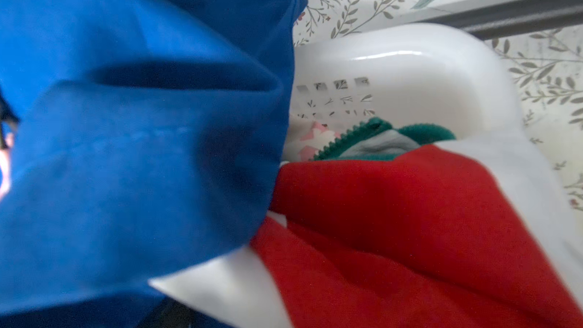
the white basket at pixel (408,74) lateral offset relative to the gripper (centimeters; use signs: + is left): -6
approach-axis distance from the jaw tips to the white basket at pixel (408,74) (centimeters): 6
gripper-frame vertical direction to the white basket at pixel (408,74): up
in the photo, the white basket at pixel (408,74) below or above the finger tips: above
